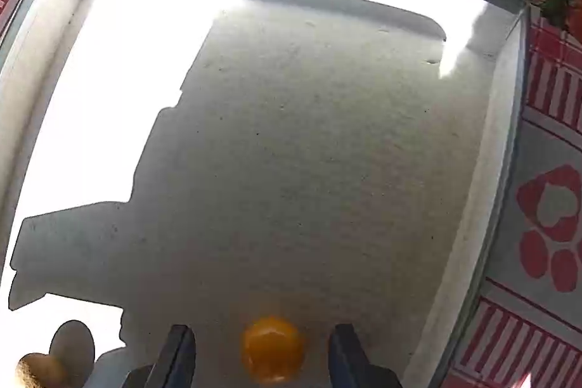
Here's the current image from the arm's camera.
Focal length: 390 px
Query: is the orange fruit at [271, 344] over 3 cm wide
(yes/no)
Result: No.
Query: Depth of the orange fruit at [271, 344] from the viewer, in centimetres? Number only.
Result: 12.1
